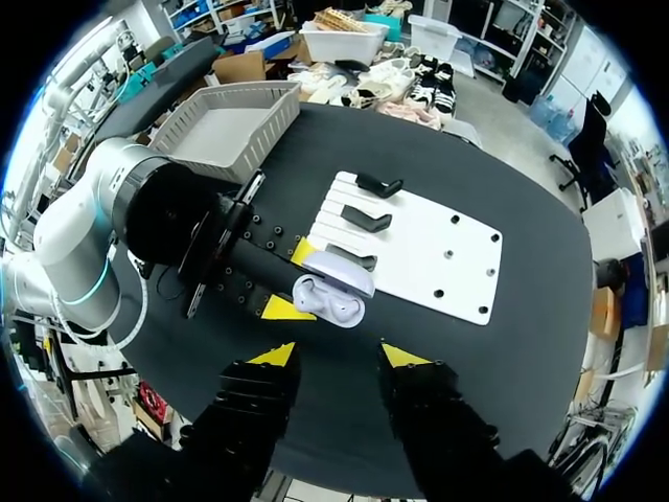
distance between the surface at (x=241, y=174) and the surface at (x=491, y=224):
434 millimetres
farther object (the surface at (x=441, y=209) | the surface at (x=312, y=139)):
The surface at (x=312, y=139)
nearer to lens (the surface at (x=187, y=295) / the surface at (x=241, y=174)):
The surface at (x=187, y=295)
depth reading for the stands seen at (x=366, y=220):
292 millimetres
camera depth of the surface at (x=491, y=224):
313 millimetres
foreground pick, the surface at (x=362, y=449) vs the surface at (x=427, y=162):
The surface at (x=362, y=449)
measured distance the stands seen at (x=366, y=220) to the surface at (x=312, y=139):
215 millimetres
